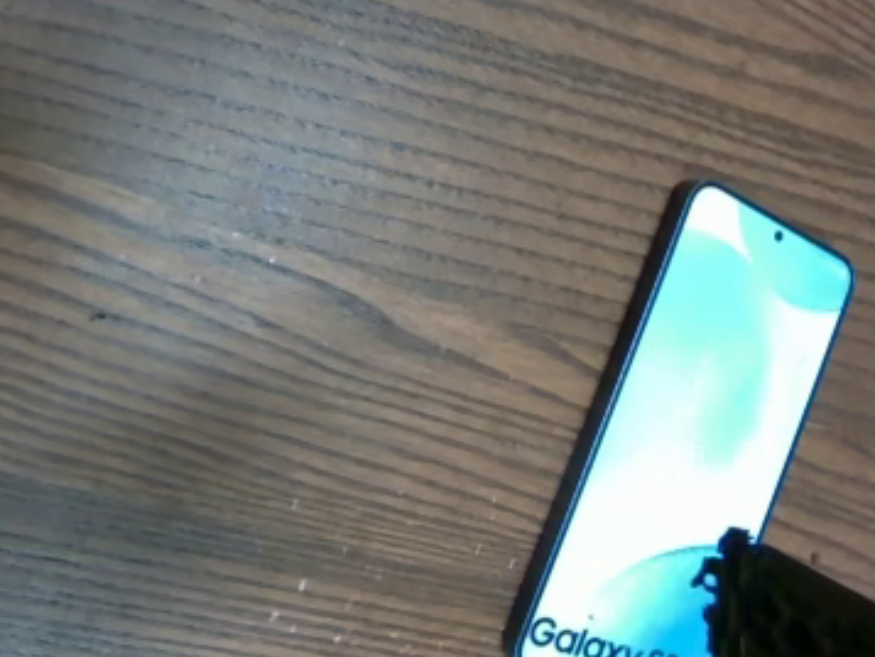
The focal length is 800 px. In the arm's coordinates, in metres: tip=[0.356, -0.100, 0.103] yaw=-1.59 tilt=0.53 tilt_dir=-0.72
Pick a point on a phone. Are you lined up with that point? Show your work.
Phone: at (687, 444)
Where the gripper would land: (183, 404)
Error right in the image ~ 0.152 m
Error up in the image ~ -0.020 m
Image right, in the arm's axes = (cos(yaw), sin(yaw)) = (cos(-1.59), sin(-1.59)) = (-0.019, -1.000)
Image up, in the arm's axes = (-sin(yaw), cos(yaw)) = (1.000, -0.019)
Move = error right * image right + error up * image up = 0.152 * (-0.019, -1.000) + (-0.020) * (1.000, -0.019) = (-0.023, -0.152) m
Goal = tip + move = (0.356, -0.100) + (-0.023, -0.152) = (0.333, -0.252) m
Length of the move = sqrt((-0.023)**2 + (-0.152)**2) = 0.154 m
Lined up (within 0.02 m)? 0.154 >= 0.02, so no
